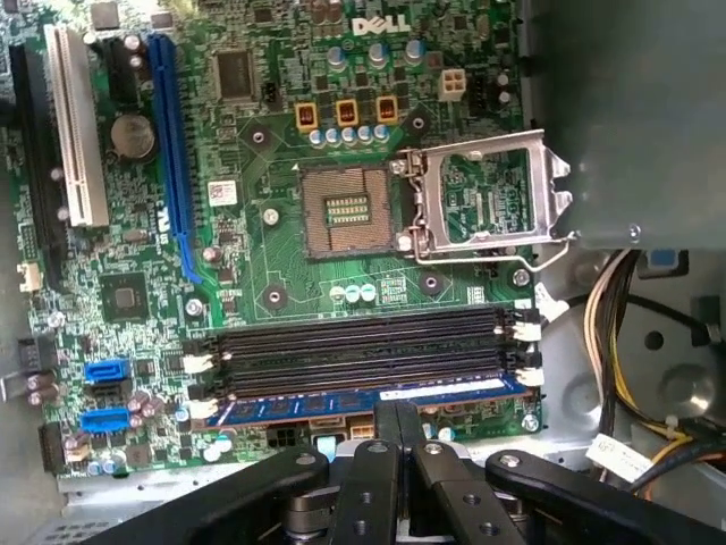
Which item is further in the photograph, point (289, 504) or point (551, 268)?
point (551, 268)

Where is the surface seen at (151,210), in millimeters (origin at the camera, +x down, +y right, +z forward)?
(-32, -101, 212)

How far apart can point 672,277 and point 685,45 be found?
0.471 feet

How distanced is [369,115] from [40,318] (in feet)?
0.61

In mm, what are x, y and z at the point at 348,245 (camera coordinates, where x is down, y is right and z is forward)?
(-15, -7, 212)

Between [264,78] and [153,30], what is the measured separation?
55 mm

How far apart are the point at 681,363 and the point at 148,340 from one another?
27.1 cm

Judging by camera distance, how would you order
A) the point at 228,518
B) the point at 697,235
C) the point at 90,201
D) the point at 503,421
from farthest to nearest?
the point at 503,421 > the point at 90,201 > the point at 697,235 > the point at 228,518

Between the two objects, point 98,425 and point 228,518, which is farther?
point 98,425

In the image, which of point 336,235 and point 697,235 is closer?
point 697,235

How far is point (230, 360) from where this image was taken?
8.31 inches

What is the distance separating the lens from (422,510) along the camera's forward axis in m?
0.10

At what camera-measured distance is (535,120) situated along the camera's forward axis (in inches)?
8.52

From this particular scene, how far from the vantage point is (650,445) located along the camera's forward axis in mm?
213

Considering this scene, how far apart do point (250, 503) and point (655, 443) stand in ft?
0.66

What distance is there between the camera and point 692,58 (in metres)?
0.12

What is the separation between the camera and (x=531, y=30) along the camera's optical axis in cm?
21.3

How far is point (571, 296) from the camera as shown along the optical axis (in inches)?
8.87

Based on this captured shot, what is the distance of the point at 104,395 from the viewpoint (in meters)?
0.21

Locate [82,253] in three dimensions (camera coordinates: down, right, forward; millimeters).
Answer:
(-11, -135, 212)

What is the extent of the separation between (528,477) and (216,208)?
0.569ft

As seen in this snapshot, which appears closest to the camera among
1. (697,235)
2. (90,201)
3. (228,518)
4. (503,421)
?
(228,518)

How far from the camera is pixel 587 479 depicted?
9.7 centimetres
